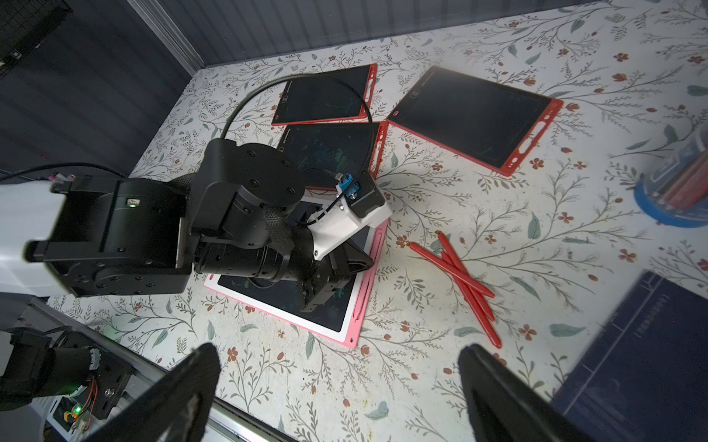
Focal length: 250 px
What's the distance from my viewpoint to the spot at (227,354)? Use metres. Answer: 0.359
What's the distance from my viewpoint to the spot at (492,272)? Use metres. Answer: 0.300
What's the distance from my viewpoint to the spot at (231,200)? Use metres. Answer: 0.173
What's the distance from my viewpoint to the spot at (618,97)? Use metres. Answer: 0.341
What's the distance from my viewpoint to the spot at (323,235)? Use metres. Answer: 0.258
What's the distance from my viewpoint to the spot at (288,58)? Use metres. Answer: 0.654
